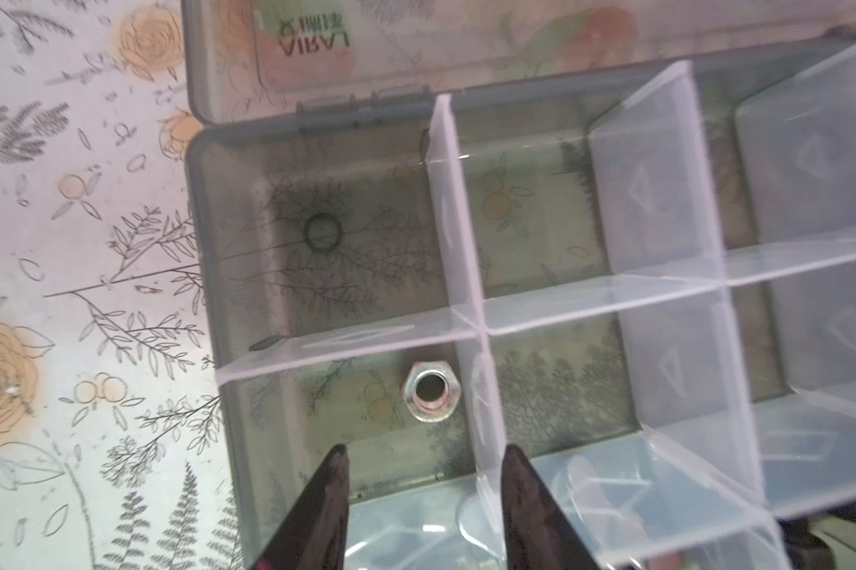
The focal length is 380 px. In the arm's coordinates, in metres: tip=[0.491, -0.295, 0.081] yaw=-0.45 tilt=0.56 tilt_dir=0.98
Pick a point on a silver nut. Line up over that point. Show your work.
Silver nut: at (433, 386)
Where the gripper would land: (412, 405)
Gap right in the image ≈ 0.009 m
Gap up in the image ≈ 0.004 m
Image right, in the arm's axes = (cos(yaw), sin(yaw)) = (cos(-0.45), sin(-0.45)) = (0.900, -0.435)
Image up, in the arm's axes = (-sin(yaw), cos(yaw)) = (0.435, 0.900)
Move = gap right · image right + gap up · image up = 0.009 · (0.900, -0.435) + 0.004 · (0.435, 0.900) = (0.010, 0.000) m
New position = tip + move = (0.491, -0.295) + (0.010, 0.000) = (0.501, -0.295) m
Distance to move = √(0.010² + 0.000²) = 0.010 m
Already lined up (within 0.02 m)? 0.010 < 0.02, so yes
